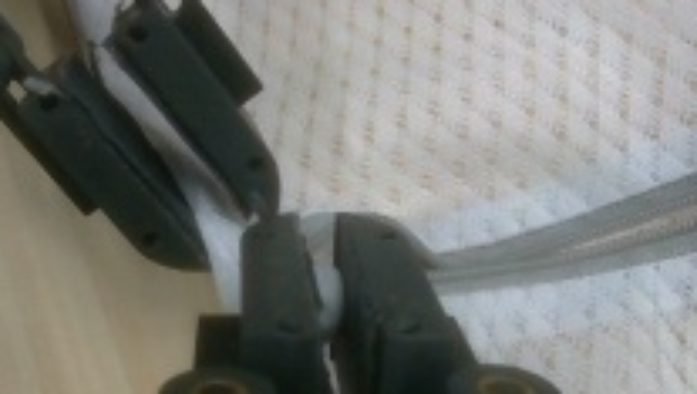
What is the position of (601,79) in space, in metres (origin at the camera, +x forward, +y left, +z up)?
(0.161, -0.051, 0.024)

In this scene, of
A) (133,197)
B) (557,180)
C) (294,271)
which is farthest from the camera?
(557,180)

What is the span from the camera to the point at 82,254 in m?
0.15

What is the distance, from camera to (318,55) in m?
0.16

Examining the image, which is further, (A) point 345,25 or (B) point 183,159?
(A) point 345,25

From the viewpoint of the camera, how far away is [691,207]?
154mm

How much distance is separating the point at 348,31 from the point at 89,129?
70 mm

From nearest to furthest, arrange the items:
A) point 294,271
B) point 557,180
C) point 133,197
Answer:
point 294,271, point 133,197, point 557,180

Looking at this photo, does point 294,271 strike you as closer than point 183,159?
Yes

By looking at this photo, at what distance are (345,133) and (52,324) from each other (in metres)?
0.07

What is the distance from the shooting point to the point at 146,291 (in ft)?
0.48

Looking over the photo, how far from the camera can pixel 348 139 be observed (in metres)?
0.16

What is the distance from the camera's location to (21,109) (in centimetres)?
11.0

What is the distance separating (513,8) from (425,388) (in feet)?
0.37

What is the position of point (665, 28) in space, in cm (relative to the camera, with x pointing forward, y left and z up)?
(16.4, -6.5, 3.5)

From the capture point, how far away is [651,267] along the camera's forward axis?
0.15 meters

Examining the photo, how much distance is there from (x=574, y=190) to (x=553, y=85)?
23mm

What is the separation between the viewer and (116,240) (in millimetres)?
149

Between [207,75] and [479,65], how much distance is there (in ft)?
0.22

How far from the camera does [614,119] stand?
0.16 m

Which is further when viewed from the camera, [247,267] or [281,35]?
[281,35]

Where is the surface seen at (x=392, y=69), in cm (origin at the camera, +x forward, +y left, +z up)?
(16.1, -0.9, 2.7)

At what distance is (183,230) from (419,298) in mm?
56
